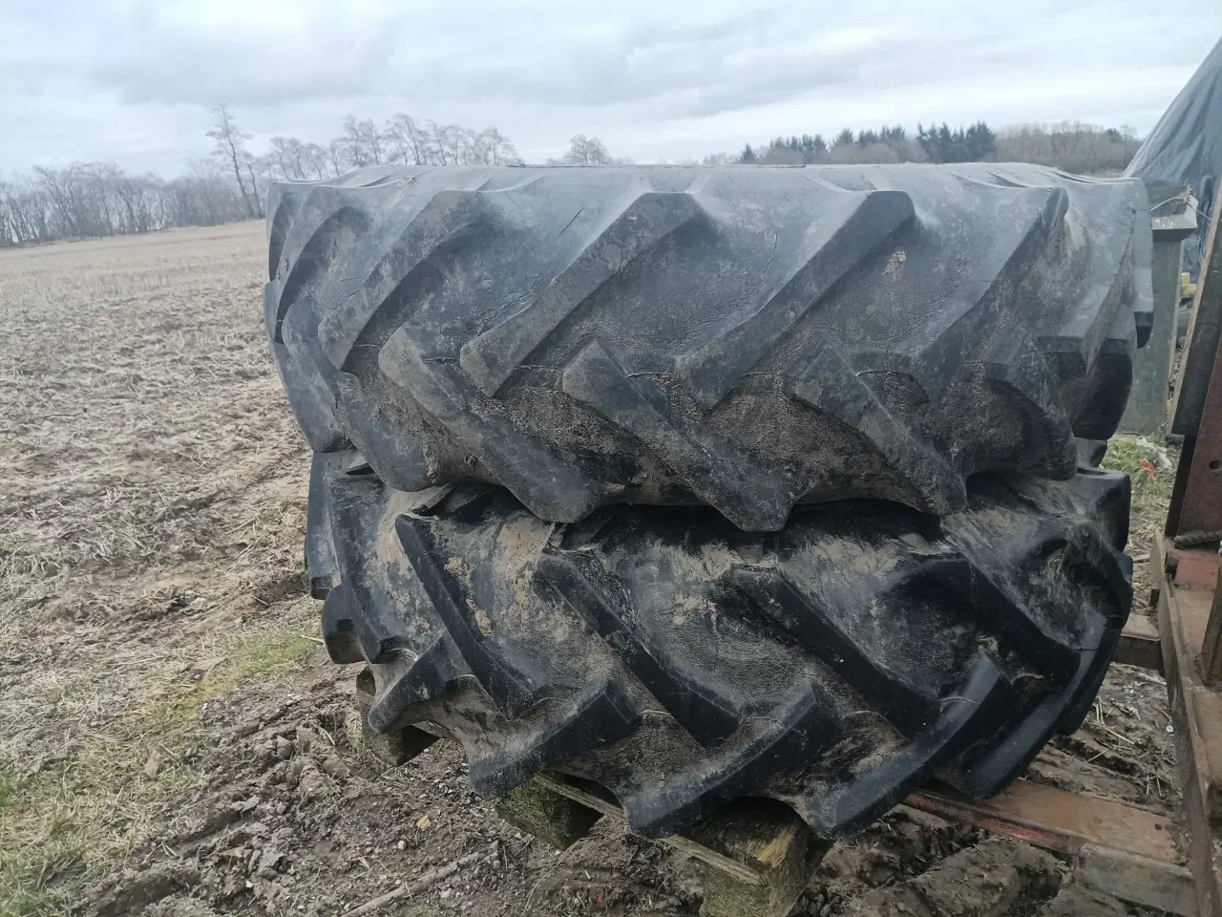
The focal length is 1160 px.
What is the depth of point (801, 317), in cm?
191.9
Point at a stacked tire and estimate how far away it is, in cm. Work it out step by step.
Position in the image: (716, 470)
Opposite edges: (306, 433), (1126, 501)
Span in the image = √((1126 − 306)² + (501 − 433)²) = 823 px
True span ≈ 146.9 cm
Depth = focal length × true span ÷ span in the image = 1160 × 146.9 ÷ 823 = 207.1 cm
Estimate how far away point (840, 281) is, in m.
1.934
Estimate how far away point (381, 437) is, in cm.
222.6
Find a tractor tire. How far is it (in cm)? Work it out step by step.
Position in the image: (710, 329)
Opposite edges: (270, 329), (1144, 329)
Span in the image = 1144 − 270 = 874 px
True span ≈ 152.1 cm
Depth = focal length × true span ÷ span in the image = 1160 × 152.1 ÷ 874 = 201.9 cm
